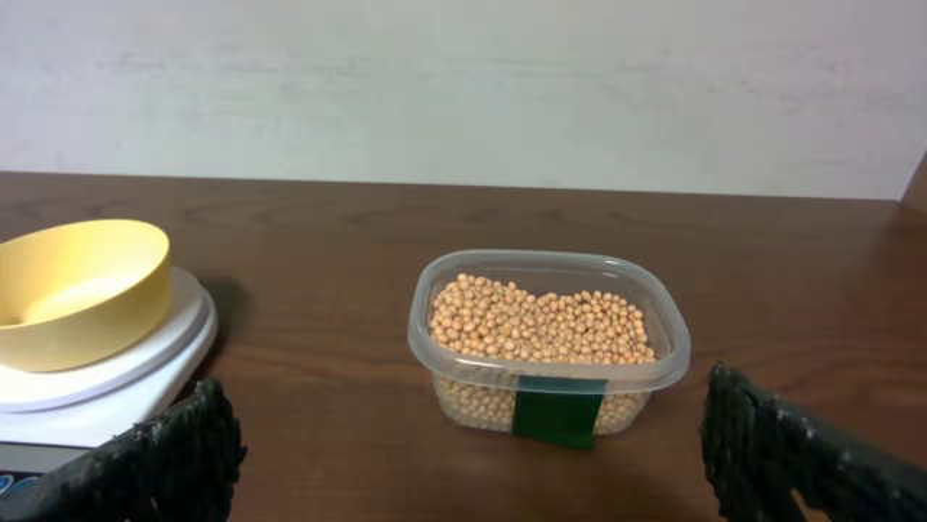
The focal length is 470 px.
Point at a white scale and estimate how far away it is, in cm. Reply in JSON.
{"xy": [102, 383], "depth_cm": 27.8}
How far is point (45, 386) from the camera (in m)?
0.271
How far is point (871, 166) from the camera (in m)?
0.596
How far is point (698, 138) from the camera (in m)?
0.584
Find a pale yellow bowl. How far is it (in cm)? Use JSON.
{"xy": [77, 292], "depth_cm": 32.9}
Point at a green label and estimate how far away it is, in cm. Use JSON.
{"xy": [558, 411], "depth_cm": 26.8}
